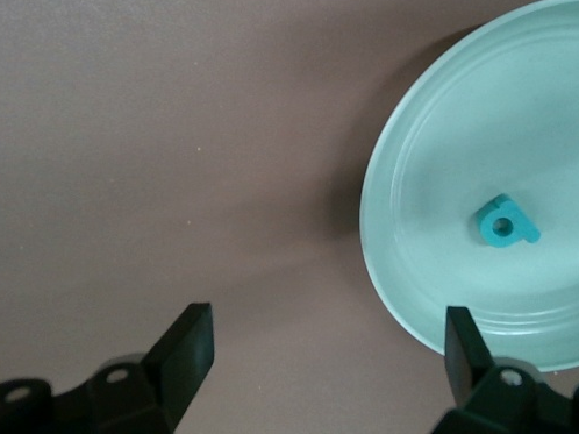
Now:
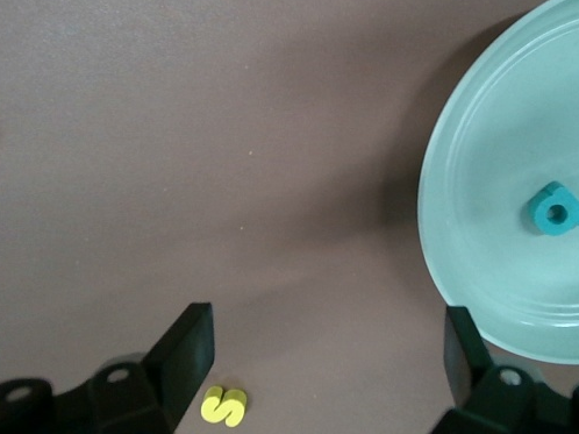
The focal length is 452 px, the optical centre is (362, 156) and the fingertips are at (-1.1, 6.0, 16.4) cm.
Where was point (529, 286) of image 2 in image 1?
[473, 295]
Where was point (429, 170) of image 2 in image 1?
[372, 178]
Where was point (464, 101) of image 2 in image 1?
[413, 111]
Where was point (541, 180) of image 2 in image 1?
[489, 193]
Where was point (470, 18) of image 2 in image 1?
[424, 26]
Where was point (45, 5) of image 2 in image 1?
out of view
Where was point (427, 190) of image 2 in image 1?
[369, 197]
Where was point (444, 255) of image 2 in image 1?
[387, 260]
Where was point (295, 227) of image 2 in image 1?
[242, 224]
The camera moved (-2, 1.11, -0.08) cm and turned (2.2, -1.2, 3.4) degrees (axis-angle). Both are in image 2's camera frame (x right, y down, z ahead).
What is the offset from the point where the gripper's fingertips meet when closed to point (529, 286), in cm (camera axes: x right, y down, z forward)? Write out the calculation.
In image 1: (473, 295)
Lens distortion: small
With the camera's turn undone = (473, 295) rotated by (-2.2, 1.2, -3.4) degrees = (493, 308)
Shift in x = 493 - 529 = -36 px
Pixels from centre = 493 - 362 = 131 px
Depth = (focal length * move right - pixels from centre * move ahead) / shift = (452 * (-2) - 131 * (-0.08)) / (-36) = (-904 - (-10.48)) / (-36) = -893.52 / (-36) = 24.8 cm
Right of the camera ≈ 9.3 cm
Down from the camera ≈ 7.2 cm
Offset = (right, down, depth) - fingertips = (9.3, 7.2, 24.8) - (-1.1, 6.0, 16.4) = (10.4, 1.2, 8.4) cm
Is that point where the fingertips would close? no
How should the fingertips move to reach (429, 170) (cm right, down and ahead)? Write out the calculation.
In image 1: (372, 178)
Lens distortion: small
With the camera's turn undone = (372, 178) rotated by (-2.2, 1.2, -3.4) degrees = (383, 195)
Shift in x = 383 - 429 = -46 px
Pixels from centre = 383 - 362 = 21 px
Depth = (focal length * move right - pixels from centre * move ahead) / shift = (452 * (-2) - 21 * (-0.08)) / (-46) = (-904 - (-1.68)) / (-46) = -902.32 / (-46) = 19.6 cm
Right of the camera = (x - centre x) * depth / focal length = (429 - 362) * 19.6 / 452 = 2.9 cm
Down from the camera = (y - centre y) * depth / focal length = (170 - 156) * 19.6 / 452 = 0.6 cm
Offset = (right, down, depth) - fingertips = (2.9, 0.6, 19.6) - (-1.1, 6.0, 16.4) = (4.0, -5.4, 3.2) cm
Is that point where the fingertips would close? no
